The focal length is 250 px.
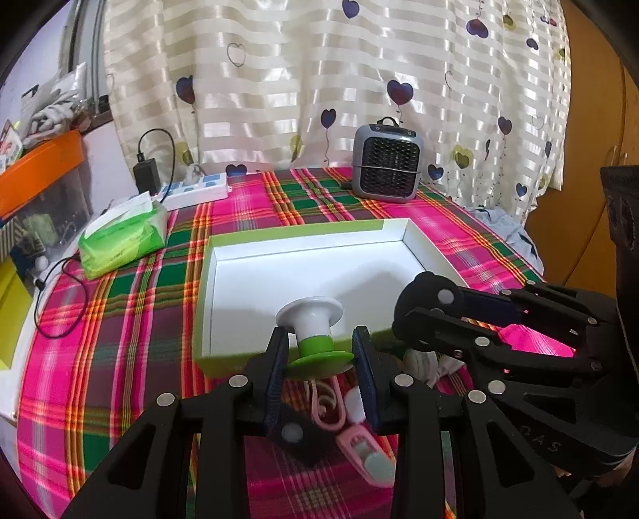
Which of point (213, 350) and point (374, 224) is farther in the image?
point (374, 224)

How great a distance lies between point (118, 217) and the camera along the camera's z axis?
9.66 inches

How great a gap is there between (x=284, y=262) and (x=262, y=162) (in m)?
0.325

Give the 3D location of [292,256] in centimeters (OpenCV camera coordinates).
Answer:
(-3.1, -1.7, 28.0)

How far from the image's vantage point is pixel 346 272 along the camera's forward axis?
0.264m

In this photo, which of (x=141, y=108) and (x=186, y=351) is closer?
(x=186, y=351)

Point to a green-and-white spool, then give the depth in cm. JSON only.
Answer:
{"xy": [313, 333], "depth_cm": 10.9}

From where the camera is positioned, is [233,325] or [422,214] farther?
[422,214]

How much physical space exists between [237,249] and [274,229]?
0.159ft

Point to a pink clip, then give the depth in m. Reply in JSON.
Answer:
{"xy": [361, 449], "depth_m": 0.119}

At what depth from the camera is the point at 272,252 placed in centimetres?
27.7

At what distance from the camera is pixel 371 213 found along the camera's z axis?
0.375 m

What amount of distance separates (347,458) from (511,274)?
1.071 feet

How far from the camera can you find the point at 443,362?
0.557 ft

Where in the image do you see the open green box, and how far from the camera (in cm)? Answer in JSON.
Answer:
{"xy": [295, 236], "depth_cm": 27.2}

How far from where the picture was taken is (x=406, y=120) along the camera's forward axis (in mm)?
495

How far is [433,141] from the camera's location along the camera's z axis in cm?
51.0

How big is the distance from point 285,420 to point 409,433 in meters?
0.100

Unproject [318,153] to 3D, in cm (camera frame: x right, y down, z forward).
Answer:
(-0.2, -26.5, 51.0)

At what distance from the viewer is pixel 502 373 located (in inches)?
2.84
